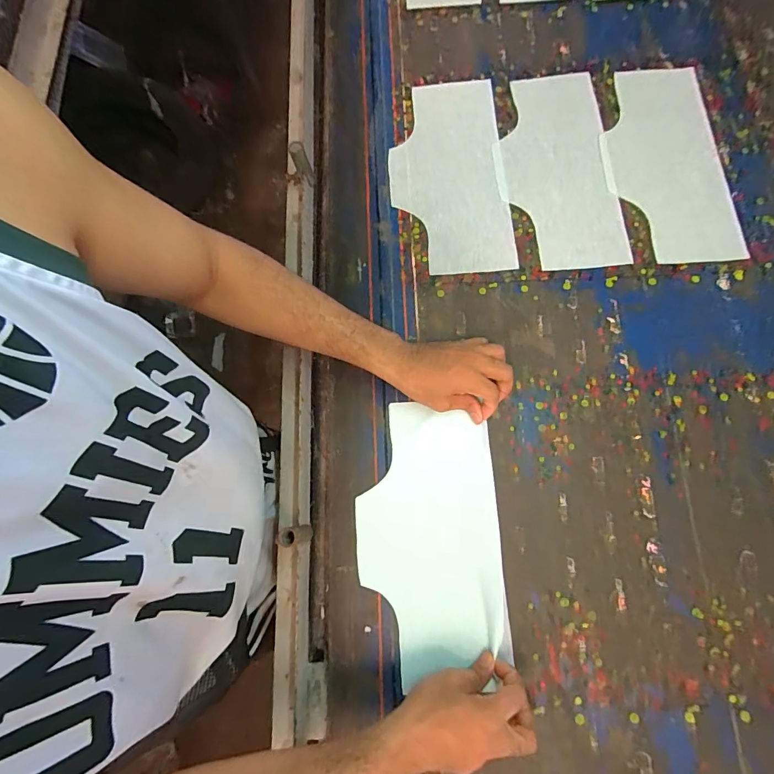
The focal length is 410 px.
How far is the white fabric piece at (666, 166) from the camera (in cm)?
59.6
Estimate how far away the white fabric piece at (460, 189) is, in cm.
60.1
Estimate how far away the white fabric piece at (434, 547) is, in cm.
48.3
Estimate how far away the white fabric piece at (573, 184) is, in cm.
59.7
